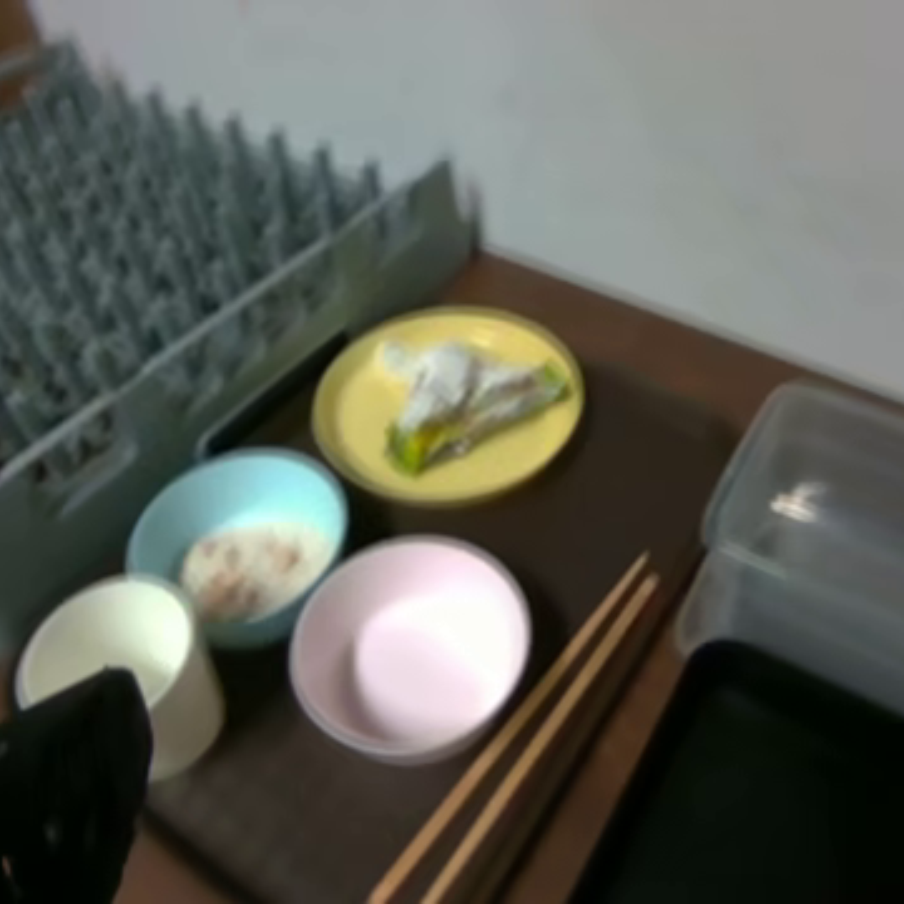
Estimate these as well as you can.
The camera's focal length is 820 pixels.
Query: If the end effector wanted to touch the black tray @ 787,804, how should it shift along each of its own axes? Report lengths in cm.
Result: 12.2 right, 25.7 down and 22.2 forward
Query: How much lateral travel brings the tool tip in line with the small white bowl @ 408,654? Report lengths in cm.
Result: 7.4 left
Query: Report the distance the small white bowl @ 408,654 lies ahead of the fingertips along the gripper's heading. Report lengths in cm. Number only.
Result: 29.3
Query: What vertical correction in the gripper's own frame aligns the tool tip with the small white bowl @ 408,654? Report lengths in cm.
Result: 22.2 down
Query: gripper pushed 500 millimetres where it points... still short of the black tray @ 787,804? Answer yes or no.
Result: no
